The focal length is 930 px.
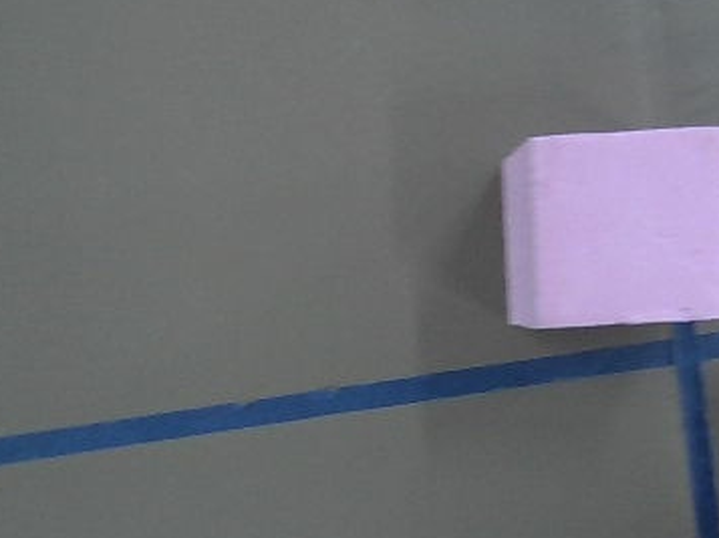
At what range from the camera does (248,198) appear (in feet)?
1.14

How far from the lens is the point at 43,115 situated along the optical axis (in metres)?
0.35

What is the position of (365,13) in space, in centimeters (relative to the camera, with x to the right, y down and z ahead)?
(0.2, -9.5, 35.0)

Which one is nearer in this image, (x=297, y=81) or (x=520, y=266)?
(x=520, y=266)

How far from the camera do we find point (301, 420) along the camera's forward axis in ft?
1.13

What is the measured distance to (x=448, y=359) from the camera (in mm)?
346

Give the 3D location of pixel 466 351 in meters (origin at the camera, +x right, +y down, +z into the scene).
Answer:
(0.040, 0.031, 0.346)

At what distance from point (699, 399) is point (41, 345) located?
0.803 feet

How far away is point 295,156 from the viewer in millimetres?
348

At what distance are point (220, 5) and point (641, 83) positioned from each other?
16.0 cm

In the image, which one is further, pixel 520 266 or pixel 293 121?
pixel 293 121

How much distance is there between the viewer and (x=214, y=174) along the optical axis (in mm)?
348

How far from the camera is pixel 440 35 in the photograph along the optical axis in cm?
35.0

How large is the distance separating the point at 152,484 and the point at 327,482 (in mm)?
64

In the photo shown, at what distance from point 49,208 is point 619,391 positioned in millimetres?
221

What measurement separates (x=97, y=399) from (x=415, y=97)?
0.16 meters

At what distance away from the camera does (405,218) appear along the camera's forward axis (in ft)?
1.14

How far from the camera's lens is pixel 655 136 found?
289mm

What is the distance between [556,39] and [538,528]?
18.3cm

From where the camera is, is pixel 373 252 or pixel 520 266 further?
pixel 373 252

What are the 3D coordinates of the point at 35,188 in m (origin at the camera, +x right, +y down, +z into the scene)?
(-0.118, -0.029, 0.347)
